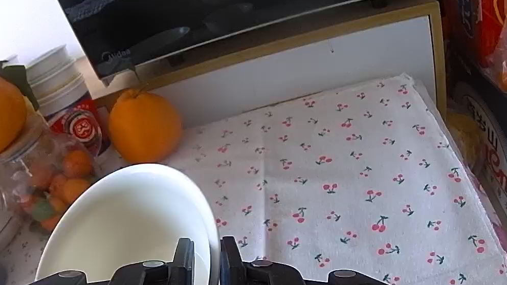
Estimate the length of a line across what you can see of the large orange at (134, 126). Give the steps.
True size ≈ 9.4 cm
Endpoints: (108, 126), (181, 126)
Apparent size = 181 - 108 = 73 px
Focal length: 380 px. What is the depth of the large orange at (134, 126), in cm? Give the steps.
Distance from the camera = focal length * true size / apparent size = 380 * 9.4 / 73 = 48.9 cm
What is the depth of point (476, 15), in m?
0.496
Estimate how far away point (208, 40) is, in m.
0.443
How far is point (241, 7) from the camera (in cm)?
41.7
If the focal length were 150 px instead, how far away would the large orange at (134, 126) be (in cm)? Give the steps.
Distance from the camera = focal length * true size / apparent size = 150 * 9.4 / 73 = 19.3 cm
